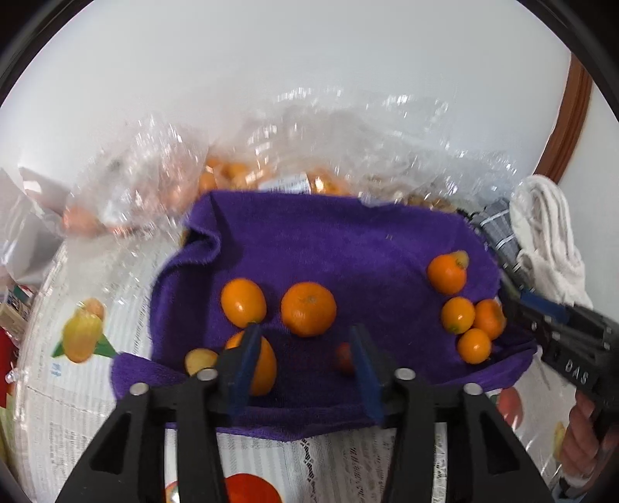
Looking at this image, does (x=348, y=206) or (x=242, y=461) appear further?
(x=348, y=206)

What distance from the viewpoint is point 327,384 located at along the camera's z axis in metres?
0.15

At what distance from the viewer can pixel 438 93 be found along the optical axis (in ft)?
0.83

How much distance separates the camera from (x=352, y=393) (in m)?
0.15

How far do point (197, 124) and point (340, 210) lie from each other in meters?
0.23

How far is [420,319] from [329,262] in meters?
0.10

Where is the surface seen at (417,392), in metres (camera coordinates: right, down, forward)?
(0.036, 0.041, 0.064)

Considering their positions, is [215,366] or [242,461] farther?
[242,461]

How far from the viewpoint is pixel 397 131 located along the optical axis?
0.866ft

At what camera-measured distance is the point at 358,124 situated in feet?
0.88

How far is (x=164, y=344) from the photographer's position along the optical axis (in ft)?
0.39

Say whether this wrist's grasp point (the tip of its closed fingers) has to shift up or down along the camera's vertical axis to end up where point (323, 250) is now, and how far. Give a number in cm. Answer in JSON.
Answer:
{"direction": "up", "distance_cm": 5.1}

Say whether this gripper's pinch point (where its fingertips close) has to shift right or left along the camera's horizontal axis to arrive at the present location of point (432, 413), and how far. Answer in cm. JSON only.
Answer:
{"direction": "right", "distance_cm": 3.8}

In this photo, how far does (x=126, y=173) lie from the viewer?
0.19m

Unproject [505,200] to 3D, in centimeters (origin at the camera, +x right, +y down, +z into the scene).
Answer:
(37.3, -12.4, 31.4)

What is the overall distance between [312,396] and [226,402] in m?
0.09

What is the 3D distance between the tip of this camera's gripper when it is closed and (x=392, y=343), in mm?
88

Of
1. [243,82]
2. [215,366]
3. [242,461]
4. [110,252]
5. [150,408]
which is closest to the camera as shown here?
[150,408]

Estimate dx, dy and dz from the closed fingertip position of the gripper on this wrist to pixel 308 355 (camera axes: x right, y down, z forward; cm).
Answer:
(0.2, 2.9, 3.2)

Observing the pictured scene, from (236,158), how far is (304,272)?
0.15 m

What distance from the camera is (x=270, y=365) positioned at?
13.3 centimetres

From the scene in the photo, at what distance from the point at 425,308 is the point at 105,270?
0.32 metres

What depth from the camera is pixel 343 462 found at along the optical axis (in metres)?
0.12

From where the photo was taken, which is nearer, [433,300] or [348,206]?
[433,300]

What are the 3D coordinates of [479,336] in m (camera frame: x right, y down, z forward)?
(0.150, 0.060, 0.159)

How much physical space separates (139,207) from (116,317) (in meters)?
0.11

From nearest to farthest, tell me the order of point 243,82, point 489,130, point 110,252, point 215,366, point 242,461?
point 215,366 → point 242,461 → point 110,252 → point 243,82 → point 489,130
